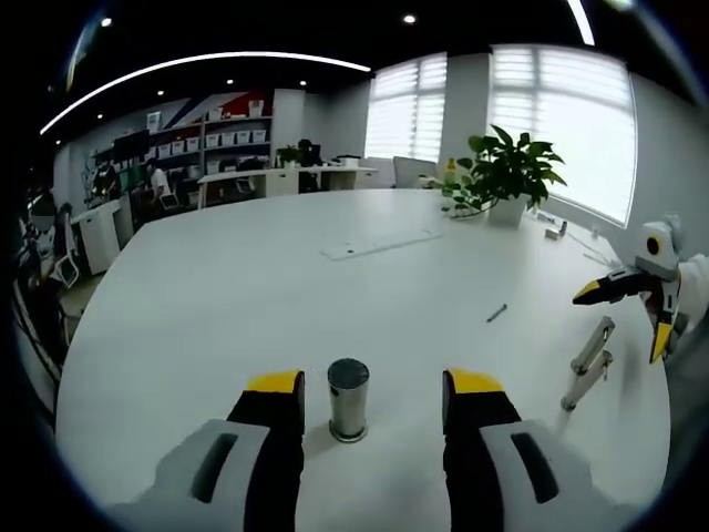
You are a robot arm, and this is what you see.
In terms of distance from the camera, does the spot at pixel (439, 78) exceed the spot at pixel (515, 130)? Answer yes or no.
Yes.

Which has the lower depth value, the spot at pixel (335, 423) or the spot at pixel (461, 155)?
The spot at pixel (335, 423).

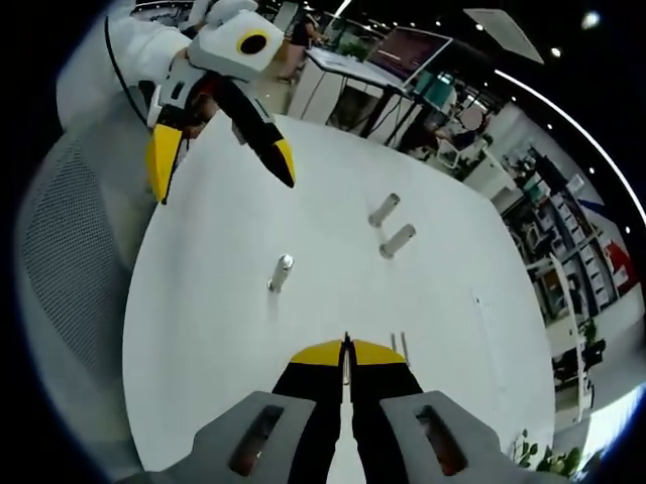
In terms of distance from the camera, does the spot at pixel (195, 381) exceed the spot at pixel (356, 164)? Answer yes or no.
No.

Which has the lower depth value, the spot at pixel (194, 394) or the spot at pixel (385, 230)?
The spot at pixel (194, 394).

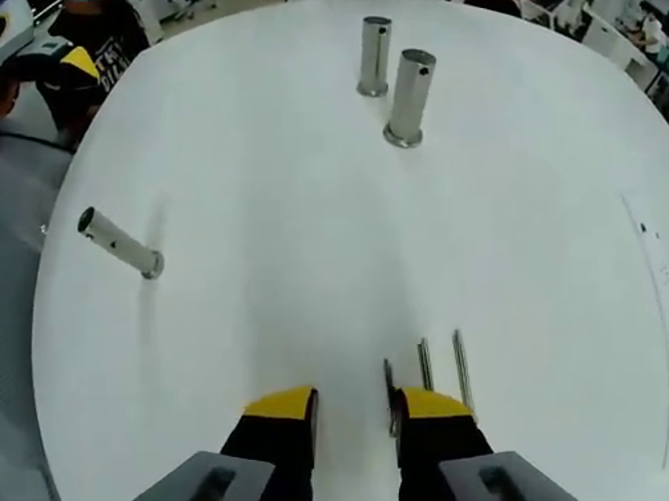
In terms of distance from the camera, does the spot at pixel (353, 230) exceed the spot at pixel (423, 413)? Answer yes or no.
Yes.

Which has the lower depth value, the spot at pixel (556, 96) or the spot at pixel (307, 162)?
The spot at pixel (307, 162).

